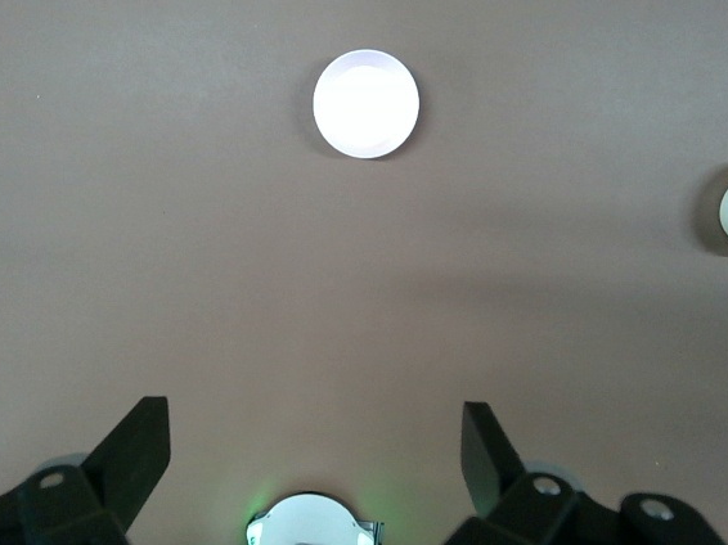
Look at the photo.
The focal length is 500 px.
**Question:** Hey, how wide's the white bowl at pixel (x=367, y=102) in m? Number only.
**Answer:** 0.124

**Question:** depth of the white bowl at pixel (x=367, y=102)
Use m. Number only.
**Answer:** 0.599

